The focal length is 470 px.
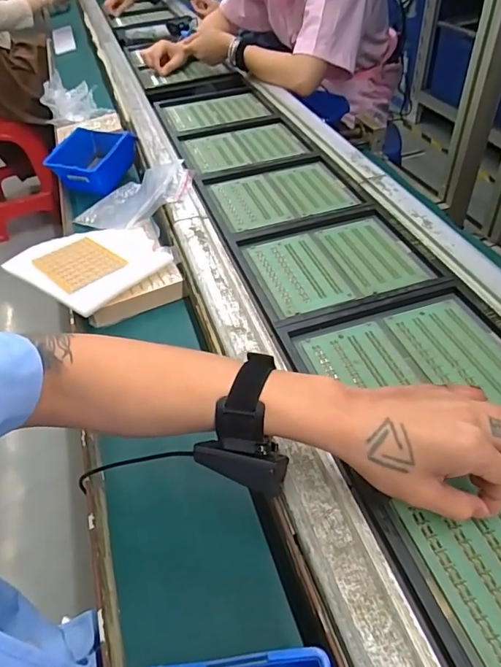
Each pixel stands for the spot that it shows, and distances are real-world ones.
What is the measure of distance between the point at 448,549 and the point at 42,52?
194.4 cm

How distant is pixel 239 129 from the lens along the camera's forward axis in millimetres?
867

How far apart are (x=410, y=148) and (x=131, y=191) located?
188.6cm

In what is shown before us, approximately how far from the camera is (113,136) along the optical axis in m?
0.873

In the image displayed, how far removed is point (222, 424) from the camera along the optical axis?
13.50 inches

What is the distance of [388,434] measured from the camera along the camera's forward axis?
314 mm

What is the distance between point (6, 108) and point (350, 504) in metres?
1.852

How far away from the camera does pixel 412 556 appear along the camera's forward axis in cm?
33.5

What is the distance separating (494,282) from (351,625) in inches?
15.37

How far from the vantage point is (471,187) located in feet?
2.601

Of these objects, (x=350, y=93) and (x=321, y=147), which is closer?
(x=321, y=147)

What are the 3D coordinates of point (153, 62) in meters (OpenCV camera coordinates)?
(-0.222, -0.623, 1.088)

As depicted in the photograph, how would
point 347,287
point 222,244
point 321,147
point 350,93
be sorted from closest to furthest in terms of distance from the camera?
point 347,287
point 222,244
point 321,147
point 350,93

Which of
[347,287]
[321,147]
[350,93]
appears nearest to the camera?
[347,287]

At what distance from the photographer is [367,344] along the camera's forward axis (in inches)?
19.03

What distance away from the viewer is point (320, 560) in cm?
32.8

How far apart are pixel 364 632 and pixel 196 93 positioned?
1.006m

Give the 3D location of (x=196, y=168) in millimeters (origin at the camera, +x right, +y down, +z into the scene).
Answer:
(-85, -262, 752)

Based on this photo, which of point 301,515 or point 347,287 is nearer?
point 301,515

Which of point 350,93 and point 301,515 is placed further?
point 350,93

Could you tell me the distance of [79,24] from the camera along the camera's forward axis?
159.7cm

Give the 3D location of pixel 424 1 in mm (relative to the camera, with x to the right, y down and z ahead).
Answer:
(781, -1488, 2126)

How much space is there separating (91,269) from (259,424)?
15.17 inches
